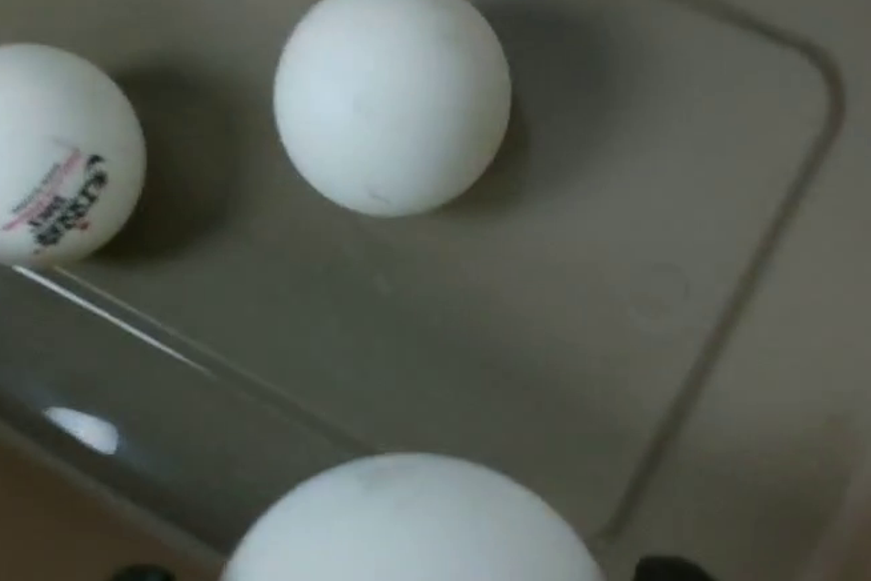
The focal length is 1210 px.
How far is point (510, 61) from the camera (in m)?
0.223
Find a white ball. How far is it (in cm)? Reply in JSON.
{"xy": [27, 131], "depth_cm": 20.6}
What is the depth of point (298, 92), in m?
0.200
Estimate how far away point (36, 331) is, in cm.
23.9
